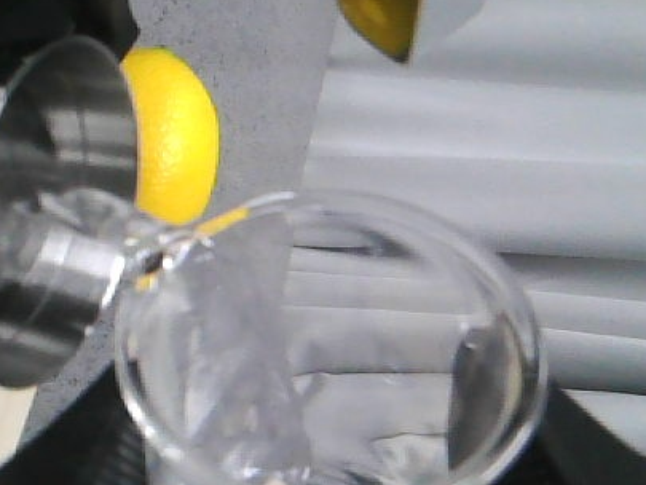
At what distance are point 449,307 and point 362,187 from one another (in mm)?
607

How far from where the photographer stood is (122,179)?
0.403 feet

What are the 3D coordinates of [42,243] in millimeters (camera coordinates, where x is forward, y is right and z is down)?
(106, -38, 0)

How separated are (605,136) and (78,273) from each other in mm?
675

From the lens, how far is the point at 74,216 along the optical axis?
4.39 inches

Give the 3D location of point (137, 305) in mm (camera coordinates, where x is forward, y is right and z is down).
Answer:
(97, -23, 8)

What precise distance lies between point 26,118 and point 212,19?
0.41 metres

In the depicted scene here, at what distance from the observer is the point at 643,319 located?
0.60m

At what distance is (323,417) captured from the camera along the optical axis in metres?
0.13

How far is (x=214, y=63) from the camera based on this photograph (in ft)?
1.66

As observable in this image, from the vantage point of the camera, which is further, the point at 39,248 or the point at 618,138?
the point at 618,138

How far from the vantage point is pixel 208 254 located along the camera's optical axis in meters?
0.10

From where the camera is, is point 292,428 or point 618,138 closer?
point 292,428

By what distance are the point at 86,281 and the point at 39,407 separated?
10.99 inches

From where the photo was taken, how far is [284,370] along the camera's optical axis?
11.9 centimetres

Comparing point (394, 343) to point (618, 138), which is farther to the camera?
point (618, 138)

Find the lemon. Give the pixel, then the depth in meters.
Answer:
(173, 130), 0.292 meters

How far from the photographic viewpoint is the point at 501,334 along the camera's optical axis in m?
0.10

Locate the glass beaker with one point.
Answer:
[337,353]
